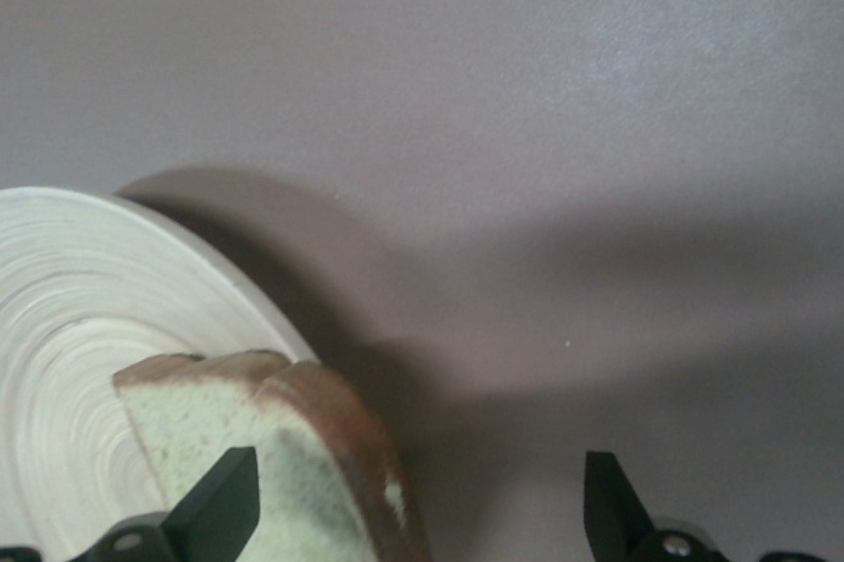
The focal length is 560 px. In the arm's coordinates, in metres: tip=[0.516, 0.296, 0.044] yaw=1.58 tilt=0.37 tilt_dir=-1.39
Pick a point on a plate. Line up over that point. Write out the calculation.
Plate: at (109, 286)
Where the gripper would land: (480, 401)
Error right in the image ≈ -0.157 m
Error up in the image ≈ 0.038 m
Image right, in the arm's axes = (cos(yaw), sin(yaw)) = (cos(1.58), sin(1.58)) = (-0.009, 1.000)
Image up, in the arm's axes = (-sin(yaw), cos(yaw)) = (-1.000, -0.009)
Move = error right × image right + error up × image up = -0.157 × (-0.009, 1.000) + 0.038 × (-1.000, -0.009) = (-0.037, -0.157) m
Goal = tip + move = (0.516, 0.296) + (-0.037, -0.157) = (0.479, 0.139) m
Length of the move = √((-0.037)² + (-0.157)²) = 0.161 m
Lined up before the move (within 0.02 m)? 0.161 ≥ 0.02, so no
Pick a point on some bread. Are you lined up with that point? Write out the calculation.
Bread: at (340, 535)
Where the gripper would land: (480, 401)
Error right in the image ≈ -0.024 m
Error up in the image ≈ -0.021 m
Image right, in the arm's axes = (cos(yaw), sin(yaw)) = (cos(1.58), sin(1.58)) = (-0.009, 1.000)
Image up, in the arm's axes = (-sin(yaw), cos(yaw)) = (-1.000, -0.009)
Move = error right × image right + error up × image up = -0.024 × (-0.009, 1.000) + (-0.021) × (-1.000, -0.009) = (0.021, -0.024) m
Goal = tip + move = (0.516, 0.296) + (0.021, -0.024) = (0.537, 0.272) m
Length of the move = √(0.021² + (-0.024)²) = 0.032 m
Lined up (within 0.02 m)? 0.032 ≥ 0.02, so no
